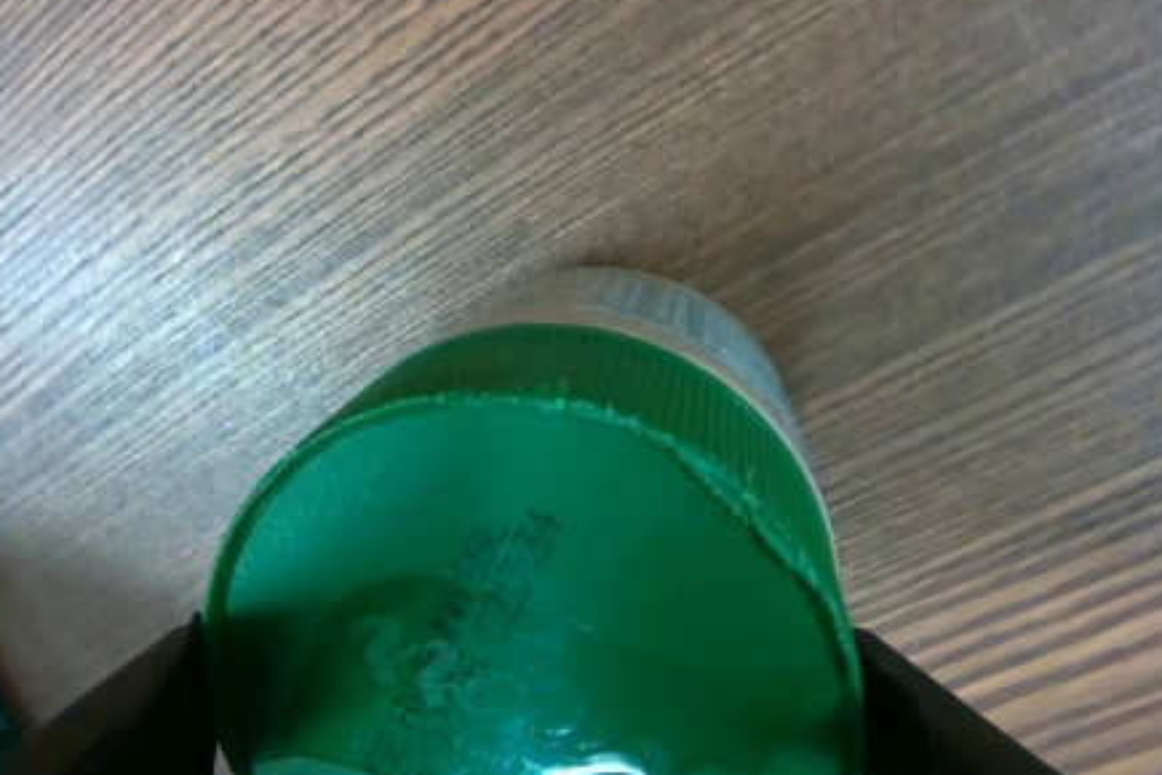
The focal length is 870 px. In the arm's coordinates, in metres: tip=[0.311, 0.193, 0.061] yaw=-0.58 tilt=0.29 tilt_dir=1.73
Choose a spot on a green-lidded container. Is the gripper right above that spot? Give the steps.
Green-lidded container: at (530, 648)
Spot straight below the gripper: (523, 671)
Gap right in the image ≈ 0.003 m
Gap up in the image ≈ 0.009 m
Image right, in the arm's axes = (cos(yaw), sin(yaw)) = (cos(-0.58), sin(-0.58)) = (0.836, -0.548)
Image up, in the arm's axes = (-sin(yaw), cos(yaw)) = (0.548, 0.836)
Move = gap right * image right + gap up * image up = 0.003 * (0.836, -0.548) + 0.009 * (0.548, 0.836) = (0.007, 0.006) m
New position = tip + move = (0.311, 0.193) + (0.007, 0.006) = (0.318, 0.199) m
Distance to move = sqrt(0.007^2 + 0.006^2) = 0.009 m
Lined up (within 0.02 m)? 0.009 < 0.02, so yes
